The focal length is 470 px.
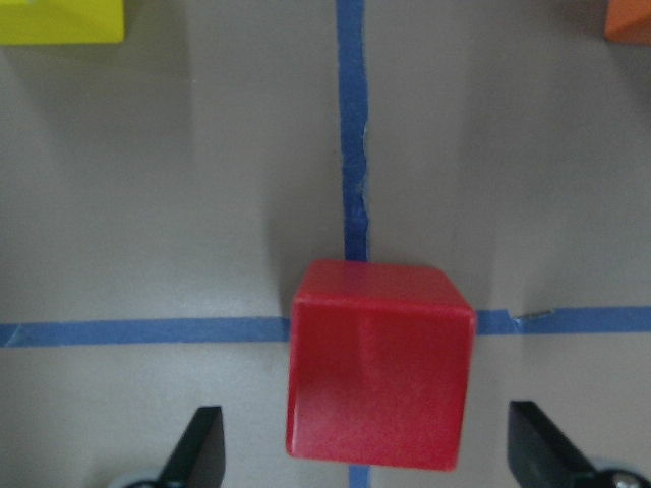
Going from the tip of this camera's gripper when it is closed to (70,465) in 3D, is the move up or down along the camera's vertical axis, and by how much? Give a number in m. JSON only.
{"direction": "down", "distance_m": 0.035}

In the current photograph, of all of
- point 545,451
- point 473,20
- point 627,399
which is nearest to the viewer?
point 545,451

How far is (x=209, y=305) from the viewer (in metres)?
0.180

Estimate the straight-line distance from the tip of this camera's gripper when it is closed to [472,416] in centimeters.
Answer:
4.9

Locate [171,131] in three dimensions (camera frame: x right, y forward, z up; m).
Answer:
(-0.058, 0.169, 0.039)

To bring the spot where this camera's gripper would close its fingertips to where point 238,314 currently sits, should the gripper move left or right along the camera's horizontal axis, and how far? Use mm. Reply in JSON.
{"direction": "left", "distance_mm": 46}

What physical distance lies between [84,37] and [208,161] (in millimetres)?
55

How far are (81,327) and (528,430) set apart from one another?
16.4 centimetres

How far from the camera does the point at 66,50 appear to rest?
166mm

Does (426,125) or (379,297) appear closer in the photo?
(379,297)

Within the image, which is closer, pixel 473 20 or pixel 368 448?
pixel 368 448

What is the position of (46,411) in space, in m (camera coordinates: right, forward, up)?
(-0.118, 0.193, -0.070)

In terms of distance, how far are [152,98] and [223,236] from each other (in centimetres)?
5.5

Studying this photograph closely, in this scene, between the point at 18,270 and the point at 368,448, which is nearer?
the point at 368,448

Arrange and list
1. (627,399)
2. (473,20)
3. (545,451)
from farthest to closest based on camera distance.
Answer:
(627,399) → (473,20) → (545,451)

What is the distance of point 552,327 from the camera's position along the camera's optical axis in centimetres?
17.3

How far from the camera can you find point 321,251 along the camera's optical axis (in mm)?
174

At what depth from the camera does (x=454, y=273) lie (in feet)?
0.564

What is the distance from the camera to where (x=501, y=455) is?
0.604 ft

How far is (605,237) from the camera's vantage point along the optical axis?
0.546 ft

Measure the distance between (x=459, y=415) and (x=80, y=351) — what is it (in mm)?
147

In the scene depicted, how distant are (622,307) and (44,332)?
0.725ft

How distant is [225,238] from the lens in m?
0.175

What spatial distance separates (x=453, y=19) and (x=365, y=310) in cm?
10.2

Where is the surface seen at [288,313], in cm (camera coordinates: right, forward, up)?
(-1.6, 17.9, -2.8)

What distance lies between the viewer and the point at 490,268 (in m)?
0.171

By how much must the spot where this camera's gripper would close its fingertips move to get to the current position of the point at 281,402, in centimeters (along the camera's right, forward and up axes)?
(-3.1, 2.6, -0.4)
